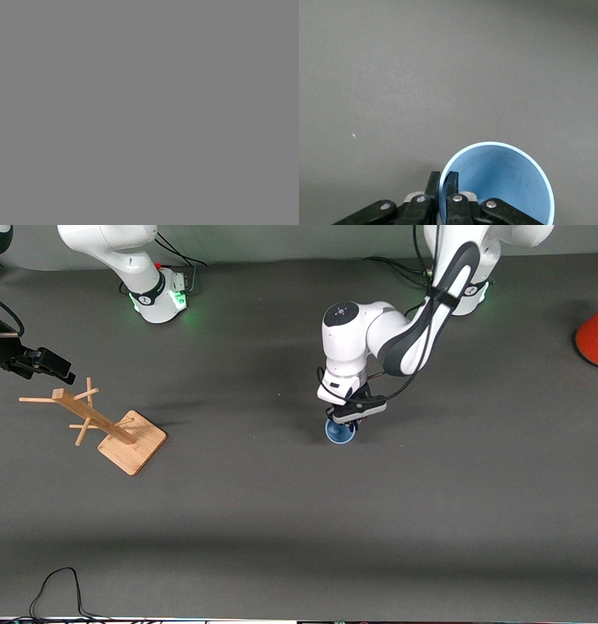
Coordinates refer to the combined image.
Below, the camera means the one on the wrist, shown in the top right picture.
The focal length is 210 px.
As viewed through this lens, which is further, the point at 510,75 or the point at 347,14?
the point at 347,14

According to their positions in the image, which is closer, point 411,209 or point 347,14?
point 411,209

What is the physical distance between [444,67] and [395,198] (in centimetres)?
19.9

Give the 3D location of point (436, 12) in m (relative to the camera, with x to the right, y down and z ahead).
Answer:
(-0.020, -0.164, 0.340)

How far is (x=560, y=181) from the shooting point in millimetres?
262

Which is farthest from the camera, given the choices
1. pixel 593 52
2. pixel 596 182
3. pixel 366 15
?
pixel 366 15

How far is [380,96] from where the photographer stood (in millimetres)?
312

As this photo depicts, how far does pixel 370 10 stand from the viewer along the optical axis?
13.86 inches

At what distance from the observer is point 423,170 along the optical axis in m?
0.280

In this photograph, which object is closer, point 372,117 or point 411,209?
point 411,209

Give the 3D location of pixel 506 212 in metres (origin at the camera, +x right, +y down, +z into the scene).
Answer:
(0.029, 0.051, 0.102)

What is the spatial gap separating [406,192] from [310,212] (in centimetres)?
13.1

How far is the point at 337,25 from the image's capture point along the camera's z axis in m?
0.350

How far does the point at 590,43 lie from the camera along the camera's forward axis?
306 mm

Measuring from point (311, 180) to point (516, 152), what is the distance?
11.08 inches

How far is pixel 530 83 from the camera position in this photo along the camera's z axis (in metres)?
0.298

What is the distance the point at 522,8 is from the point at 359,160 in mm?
343

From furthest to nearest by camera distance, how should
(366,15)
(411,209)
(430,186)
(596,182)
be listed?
(366,15) > (596,182) > (430,186) > (411,209)

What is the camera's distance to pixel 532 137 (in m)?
0.279

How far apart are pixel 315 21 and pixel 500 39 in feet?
1.018

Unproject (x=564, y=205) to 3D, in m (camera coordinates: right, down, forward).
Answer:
(0.150, 0.120, 0.255)

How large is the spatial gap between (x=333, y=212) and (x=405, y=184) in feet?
0.333

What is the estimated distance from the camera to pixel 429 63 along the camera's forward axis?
31.9 centimetres
